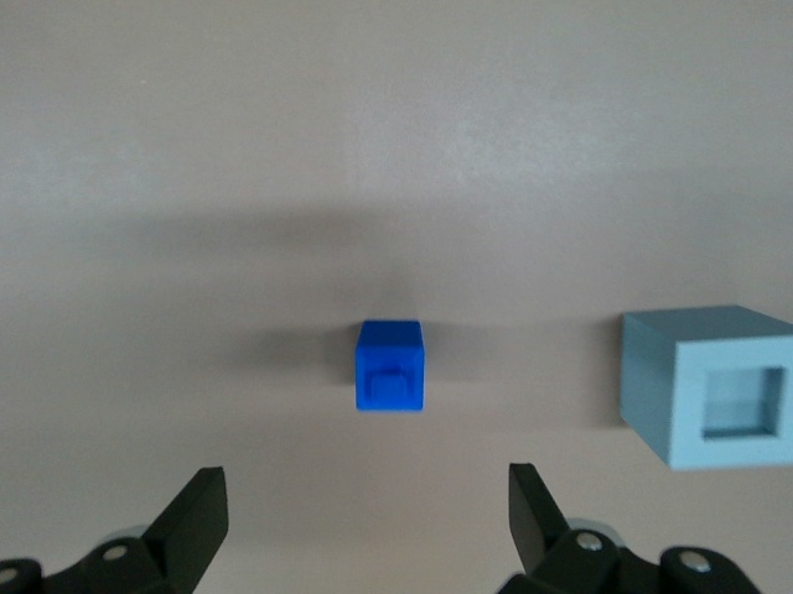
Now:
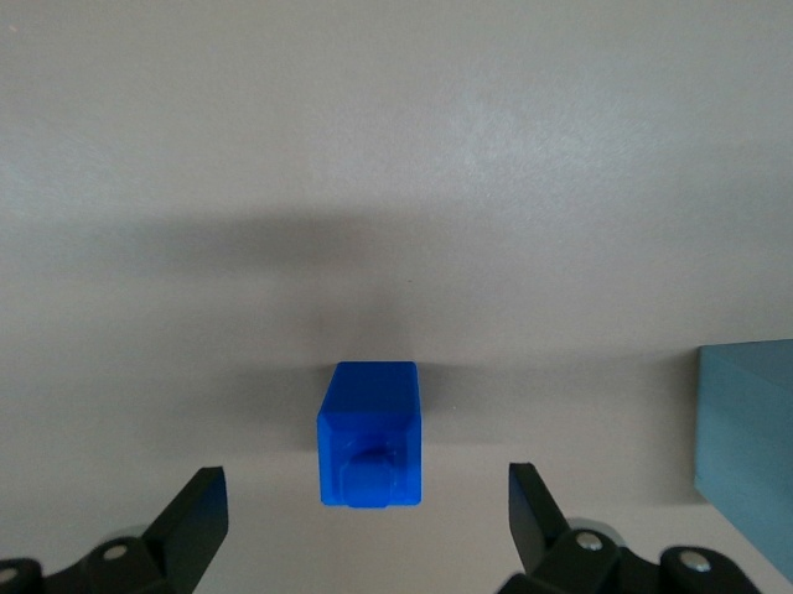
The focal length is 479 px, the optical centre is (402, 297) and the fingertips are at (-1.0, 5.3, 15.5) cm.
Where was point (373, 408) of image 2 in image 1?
[393, 344]
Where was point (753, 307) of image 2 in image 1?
[661, 285]
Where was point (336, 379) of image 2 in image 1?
[364, 328]
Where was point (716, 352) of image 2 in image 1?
[635, 316]
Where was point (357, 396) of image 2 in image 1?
[382, 337]
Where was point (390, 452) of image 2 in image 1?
[404, 372]
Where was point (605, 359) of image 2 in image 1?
[554, 320]
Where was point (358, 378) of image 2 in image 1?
[381, 326]
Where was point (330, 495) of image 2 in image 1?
[363, 400]
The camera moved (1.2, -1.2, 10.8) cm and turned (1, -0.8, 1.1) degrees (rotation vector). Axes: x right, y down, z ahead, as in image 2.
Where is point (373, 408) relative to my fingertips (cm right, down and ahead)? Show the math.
Match in image 1: (393, 344)
Lens distortion: small
Without the rotation = (393, 344) rotated by (-1, 0.8, -1.1) degrees = (401, 353)
Parallax in y = 353 - 408 = -55 px
Pixels from centre = 353 - 297 = 56 px
Depth = (focal length × move down - pixels from centre × move ahead) / parallax = (479 × (-1.2) - 56 × 10.8) / (-55) = (-574.8 - 604.8) / (-55) = -1179.6 / (-55) = 21.4 cm
Right of the camera = (x - centre x) × depth / focal length = (373 - 402) × 21.4 / 479 = -1.3 cm
Down from the camera = (y - centre y) × depth / focal length = (408 - 297) × 21.4 / 479 = 5.0 cm
From the fingertips = (right, down, depth) - fingertips = (-1.3, 5.0, 21.4) - (-1.0, 5.3, 15.5) = (-0.3, -0.3, 5.9) cm
Would closing now pinch that exact spot? no
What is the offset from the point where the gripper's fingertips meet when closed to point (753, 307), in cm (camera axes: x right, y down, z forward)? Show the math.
Match in image 1: (661, 285)
Lens distortion: small
Without the rotation = (661, 285) rotated by (-1, 0.8, -1.1) degrees = (669, 288)
Parallax in x = 669 - 753 = -84 px
Pixels from centre = 669 - 402 = 267 px
Depth = (focal length × move right - pixels from centre × move ahead) / parallax = (479 × 1.2 - 267 × 10.8) / (-84) = (574.8 - 2883.6) / (-84) = -2308.8 / (-84) = 27.5 cm
Right of the camera ≈ 20.5 cm
Down from the camera ≈ 0.6 cm
From the fingertips = (right, down, depth) - fingertips = (20.5, 0.6, 27.5) - (-1.0, 5.3, 15.5) = (21.5, -4.7, 12.0) cm
Would closing now pinch that exact spot? no
